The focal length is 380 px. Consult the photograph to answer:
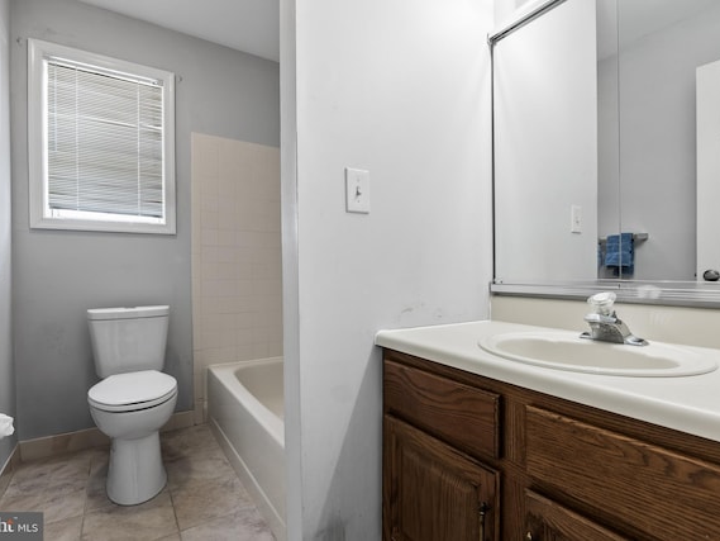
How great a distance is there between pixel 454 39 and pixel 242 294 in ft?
6.48

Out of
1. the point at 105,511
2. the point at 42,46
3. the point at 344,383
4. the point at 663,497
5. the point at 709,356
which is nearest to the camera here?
the point at 663,497

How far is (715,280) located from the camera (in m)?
0.90

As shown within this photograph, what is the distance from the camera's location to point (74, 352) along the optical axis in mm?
2099

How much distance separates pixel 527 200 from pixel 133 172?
7.25 ft

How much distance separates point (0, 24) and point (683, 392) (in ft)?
9.24

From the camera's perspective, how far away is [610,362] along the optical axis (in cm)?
93

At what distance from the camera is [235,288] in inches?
101

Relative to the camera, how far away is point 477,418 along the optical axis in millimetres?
793

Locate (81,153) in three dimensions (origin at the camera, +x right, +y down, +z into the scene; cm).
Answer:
(-159, -66, 214)

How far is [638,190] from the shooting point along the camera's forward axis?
1.05m

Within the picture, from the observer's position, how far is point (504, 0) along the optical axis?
1351mm

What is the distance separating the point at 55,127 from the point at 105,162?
276 millimetres

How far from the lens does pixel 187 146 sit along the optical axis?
2408mm

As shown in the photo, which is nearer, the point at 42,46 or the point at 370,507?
the point at 370,507

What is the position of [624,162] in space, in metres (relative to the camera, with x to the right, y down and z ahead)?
(0.76, -0.31, 1.08)

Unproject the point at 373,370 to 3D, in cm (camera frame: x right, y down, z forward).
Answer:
(4, 29, 110)

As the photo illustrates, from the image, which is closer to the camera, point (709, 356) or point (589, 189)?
point (709, 356)

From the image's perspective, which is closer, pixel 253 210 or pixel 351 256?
pixel 351 256

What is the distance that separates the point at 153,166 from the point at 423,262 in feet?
6.49

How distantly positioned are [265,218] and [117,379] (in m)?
1.32

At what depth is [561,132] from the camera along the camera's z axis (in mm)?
1245

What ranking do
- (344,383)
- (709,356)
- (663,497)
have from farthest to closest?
(344,383) → (709,356) → (663,497)
